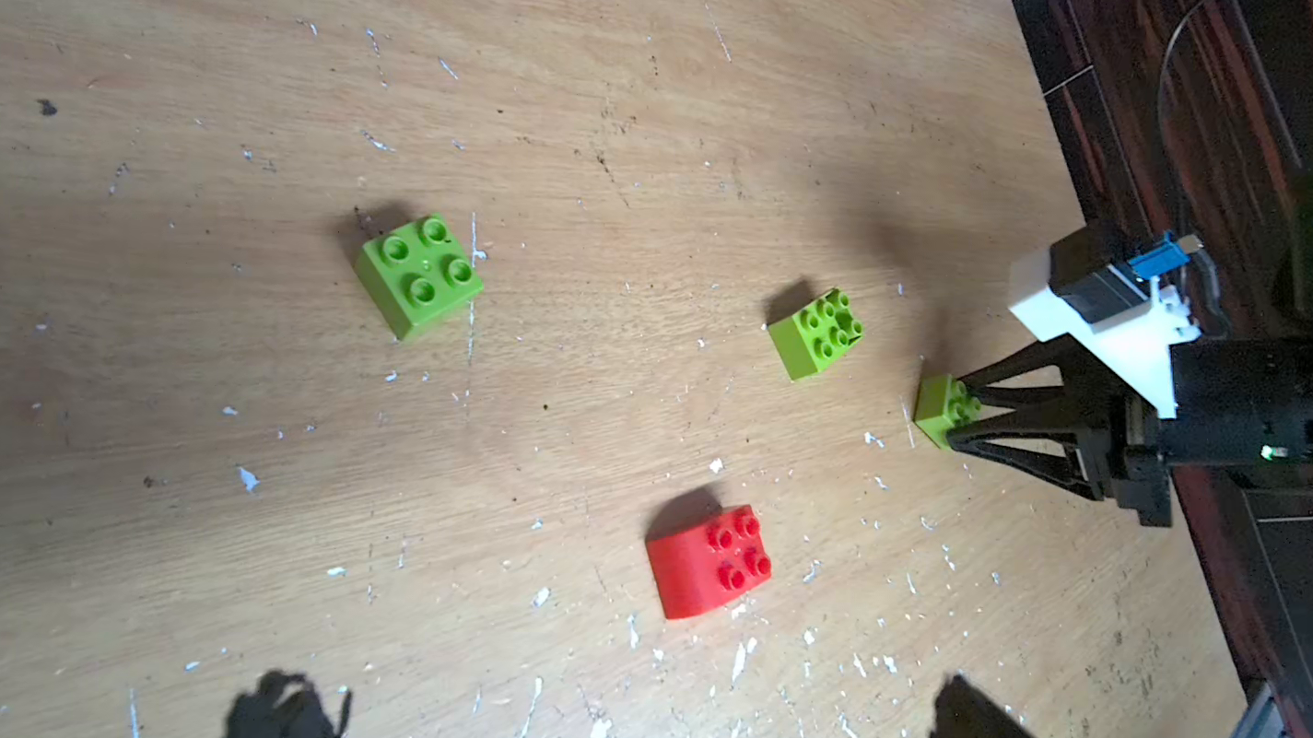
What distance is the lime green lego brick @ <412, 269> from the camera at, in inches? Around 8.7 in
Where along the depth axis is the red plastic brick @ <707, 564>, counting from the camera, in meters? Around 0.258 m
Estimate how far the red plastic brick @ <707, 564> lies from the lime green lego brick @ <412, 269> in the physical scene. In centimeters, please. Around 16.0 cm
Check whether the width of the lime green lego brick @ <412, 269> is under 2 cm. Nope
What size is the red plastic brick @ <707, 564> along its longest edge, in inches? Around 1.9 in
